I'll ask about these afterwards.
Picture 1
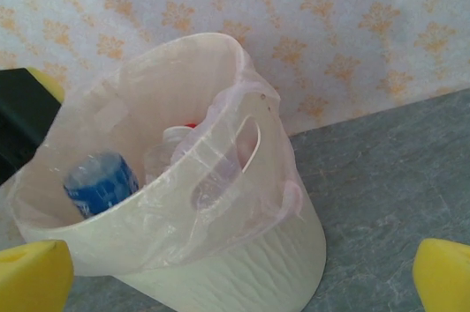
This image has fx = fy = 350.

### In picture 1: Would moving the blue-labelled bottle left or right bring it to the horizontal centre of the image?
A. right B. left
A.

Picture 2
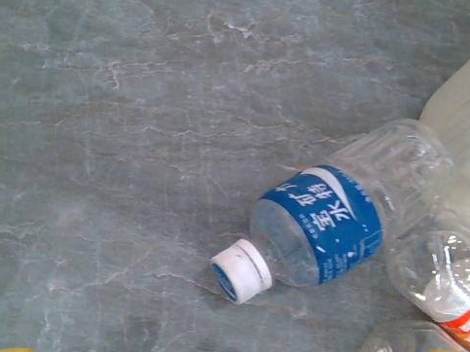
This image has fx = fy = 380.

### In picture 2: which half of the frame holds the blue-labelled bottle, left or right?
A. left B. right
B.

